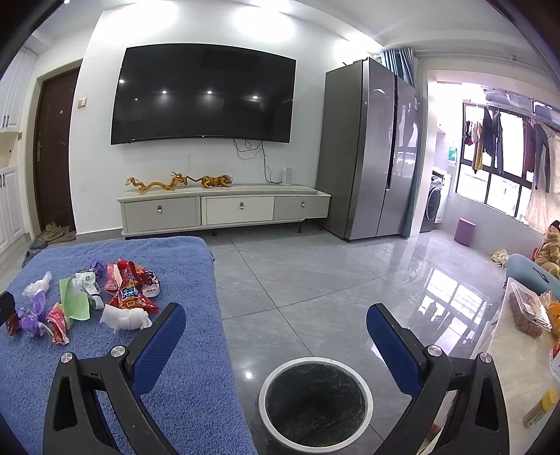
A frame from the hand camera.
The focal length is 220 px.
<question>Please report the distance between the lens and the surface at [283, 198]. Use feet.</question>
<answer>approx. 6.0 feet</answer>
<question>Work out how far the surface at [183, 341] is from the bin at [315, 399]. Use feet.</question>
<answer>approx. 1.5 feet</answer>
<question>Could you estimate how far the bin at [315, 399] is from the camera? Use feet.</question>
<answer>approx. 1.6 feet</answer>
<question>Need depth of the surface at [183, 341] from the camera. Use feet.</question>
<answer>approx. 0.8 feet</answer>
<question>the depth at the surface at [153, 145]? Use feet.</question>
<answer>approx. 4.6 feet</answer>
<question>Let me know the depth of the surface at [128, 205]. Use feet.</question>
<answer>approx. 4.1 feet</answer>
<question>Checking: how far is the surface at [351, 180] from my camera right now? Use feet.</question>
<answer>approx. 5.8 feet</answer>
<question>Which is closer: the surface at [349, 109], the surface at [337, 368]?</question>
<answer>the surface at [337, 368]</answer>
